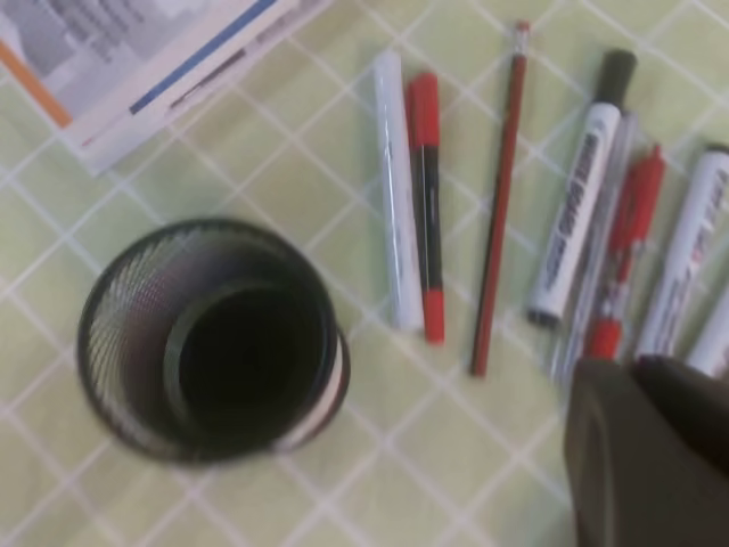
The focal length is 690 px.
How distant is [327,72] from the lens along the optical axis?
35.9 cm

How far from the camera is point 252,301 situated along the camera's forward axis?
320mm

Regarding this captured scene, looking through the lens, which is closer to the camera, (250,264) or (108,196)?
(250,264)

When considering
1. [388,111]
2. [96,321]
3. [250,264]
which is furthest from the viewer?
[388,111]

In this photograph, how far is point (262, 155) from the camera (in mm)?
353

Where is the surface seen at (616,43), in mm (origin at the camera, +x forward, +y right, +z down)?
(350, 132, -125)

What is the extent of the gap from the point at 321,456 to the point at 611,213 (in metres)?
0.177

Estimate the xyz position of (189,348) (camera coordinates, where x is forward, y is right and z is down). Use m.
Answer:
(0.315, -0.074, 0.025)

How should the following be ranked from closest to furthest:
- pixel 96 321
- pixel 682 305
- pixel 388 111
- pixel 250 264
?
pixel 96 321 < pixel 250 264 < pixel 682 305 < pixel 388 111

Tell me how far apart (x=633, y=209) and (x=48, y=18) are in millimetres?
294

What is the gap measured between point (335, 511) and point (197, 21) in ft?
0.780

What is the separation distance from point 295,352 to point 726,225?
0.210 meters

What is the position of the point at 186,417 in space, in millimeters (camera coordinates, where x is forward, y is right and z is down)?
(292, -70, 52)

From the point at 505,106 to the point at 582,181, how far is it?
0.185 feet

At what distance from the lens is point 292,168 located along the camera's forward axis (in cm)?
35.0

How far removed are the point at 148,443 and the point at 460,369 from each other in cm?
15.0

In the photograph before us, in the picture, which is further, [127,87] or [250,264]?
[127,87]

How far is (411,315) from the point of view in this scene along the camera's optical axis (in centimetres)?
32.0

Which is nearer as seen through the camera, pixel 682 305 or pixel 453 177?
pixel 682 305

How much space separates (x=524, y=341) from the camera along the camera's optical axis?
0.324 metres

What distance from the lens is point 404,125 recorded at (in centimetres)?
34.1

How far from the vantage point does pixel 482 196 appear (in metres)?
0.339

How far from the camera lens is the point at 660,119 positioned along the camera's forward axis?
340 mm
